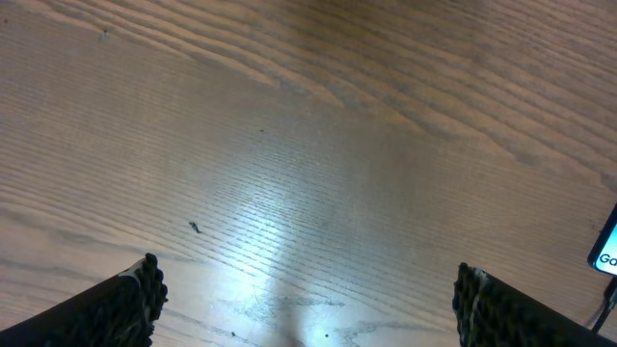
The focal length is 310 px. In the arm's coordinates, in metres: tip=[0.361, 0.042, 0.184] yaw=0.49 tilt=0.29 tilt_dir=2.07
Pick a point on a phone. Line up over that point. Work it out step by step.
Phone: pixel (603, 255)
Where the gripper would land: (310, 175)
Gap right in the image: about 0.274 m
Gap up in the image: about -0.071 m
Image right, in the arm's axes = (cos(yaw), sin(yaw)) = (cos(0.49), sin(0.49)) = (0.882, 0.471)
Image up, in the arm's axes = (-sin(yaw), cos(yaw)) = (-0.471, 0.882)
Move = gap right * image right + gap up * image up = 0.274 * (0.882, 0.471) + (-0.071) * (-0.471, 0.882) = (0.275, 0.066) m
Goal = tip + move = (0.361, 0.042) + (0.275, 0.066) = (0.636, 0.108) m
Length of the move = sqrt(0.275^2 + 0.066^2) = 0.283 m
Lined up before moving (within 0.02 m)? 0.283 >= 0.02, so no
